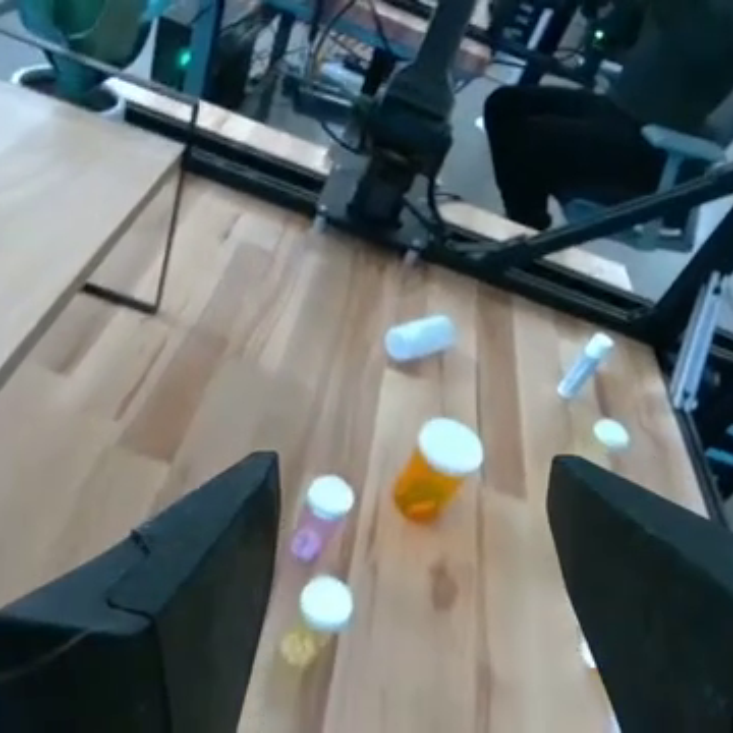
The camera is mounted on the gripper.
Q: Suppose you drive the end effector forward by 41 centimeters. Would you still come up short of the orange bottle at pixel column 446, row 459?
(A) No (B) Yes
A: A
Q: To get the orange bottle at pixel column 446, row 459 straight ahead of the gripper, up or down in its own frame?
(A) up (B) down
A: B
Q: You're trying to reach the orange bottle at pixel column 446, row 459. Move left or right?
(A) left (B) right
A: B
